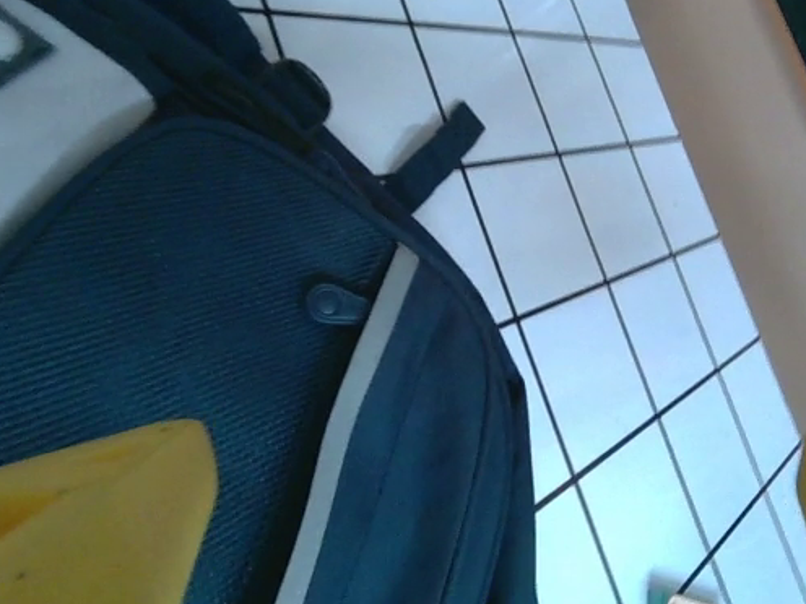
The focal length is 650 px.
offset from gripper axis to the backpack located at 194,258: 9.5 centimetres left and 2.6 centimetres down
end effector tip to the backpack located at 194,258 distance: 14.3 centimetres
